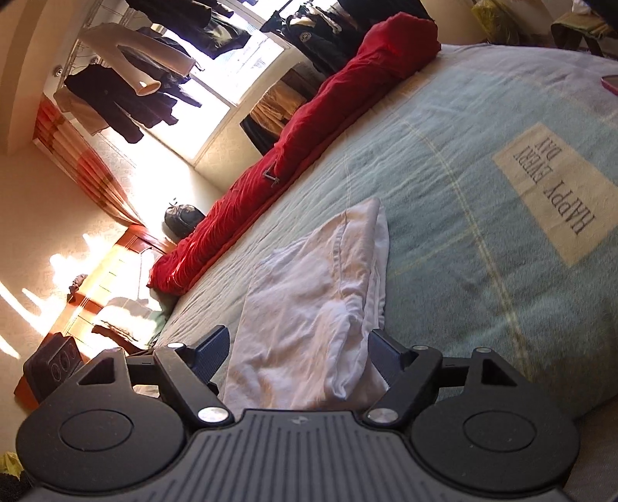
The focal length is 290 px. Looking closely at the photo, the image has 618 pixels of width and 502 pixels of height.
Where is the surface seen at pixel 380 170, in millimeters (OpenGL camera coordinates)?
(130, 151, -427)

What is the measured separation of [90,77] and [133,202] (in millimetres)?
1135

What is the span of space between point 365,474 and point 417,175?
0.36m

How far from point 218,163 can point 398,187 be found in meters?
2.74

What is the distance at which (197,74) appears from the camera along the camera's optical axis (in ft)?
7.04

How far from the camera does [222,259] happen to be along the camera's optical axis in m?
1.12

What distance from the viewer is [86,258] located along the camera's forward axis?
4.869 feet

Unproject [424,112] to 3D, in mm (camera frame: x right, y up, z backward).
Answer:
(233, 286, -444)

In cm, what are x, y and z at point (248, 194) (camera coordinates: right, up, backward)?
(-18.7, 26.7, -104.7)

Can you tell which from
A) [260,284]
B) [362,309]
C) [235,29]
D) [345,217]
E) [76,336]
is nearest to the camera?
[362,309]

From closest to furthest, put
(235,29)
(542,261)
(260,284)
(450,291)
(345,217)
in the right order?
1. (542,261)
2. (450,291)
3. (345,217)
4. (260,284)
5. (235,29)

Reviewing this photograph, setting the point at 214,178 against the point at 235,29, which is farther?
the point at 214,178

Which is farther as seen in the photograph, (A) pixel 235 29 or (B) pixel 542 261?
(A) pixel 235 29

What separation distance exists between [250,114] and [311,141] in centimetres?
125.9

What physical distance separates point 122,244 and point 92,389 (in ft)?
6.67

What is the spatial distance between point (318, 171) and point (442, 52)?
0.56 meters

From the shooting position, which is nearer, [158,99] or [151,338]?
[151,338]

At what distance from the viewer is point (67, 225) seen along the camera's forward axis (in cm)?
146.8

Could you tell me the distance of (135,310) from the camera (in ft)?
4.51

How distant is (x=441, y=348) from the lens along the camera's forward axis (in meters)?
0.18

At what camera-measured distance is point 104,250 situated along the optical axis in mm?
1622

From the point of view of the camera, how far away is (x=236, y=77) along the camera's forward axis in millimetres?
2206

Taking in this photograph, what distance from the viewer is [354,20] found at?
1.53 meters
